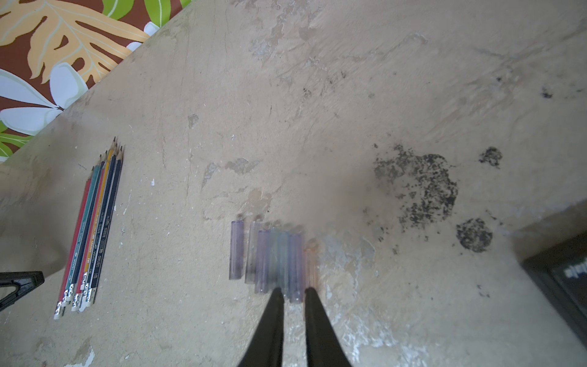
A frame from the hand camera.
The dark speckled stain located at x=412, y=173 — how much sideways and how much up or down to line up? In millimetres, please. Roughly is fine. Move 86 mm right and 27 mm up.
How much further along its pointing direction must the tool tip go to reach the level of the dark speckled stain located at x=412, y=173? In millimetres, please. Roughly is fine. 73 mm.
